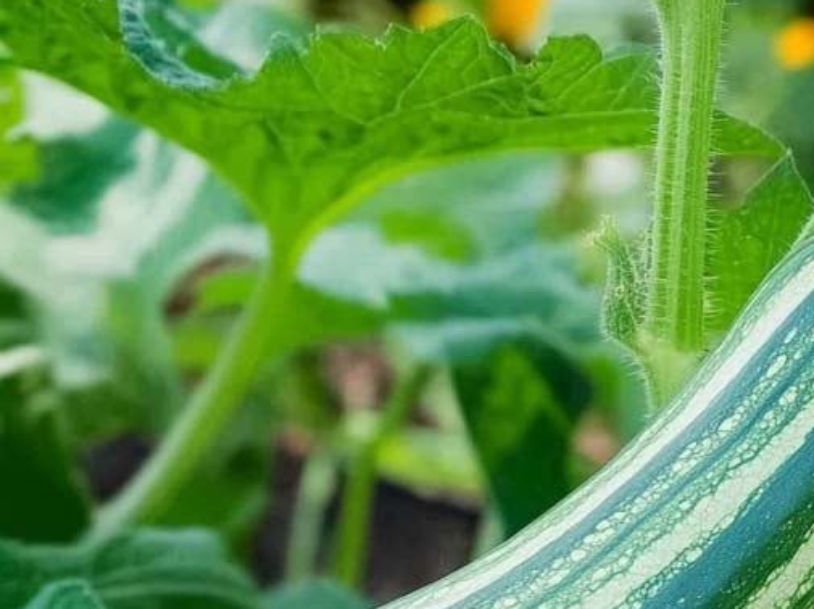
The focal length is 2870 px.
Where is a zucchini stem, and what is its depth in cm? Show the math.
Location: (207, 401)
Endpoints: (107, 534), (300, 250)
Apparent size = sqrt((300 - 107)**2 + (534 - 250)**2) = 343 px
Real size ~ 10.1 cm
Depth = focal length * real size / apparent size = 2870 * 10.1 / 343 = 84.5 cm
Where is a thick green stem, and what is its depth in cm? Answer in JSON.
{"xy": [684, 163], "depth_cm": 58.4}
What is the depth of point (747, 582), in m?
0.547
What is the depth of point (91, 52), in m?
0.675
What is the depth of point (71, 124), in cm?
89.6
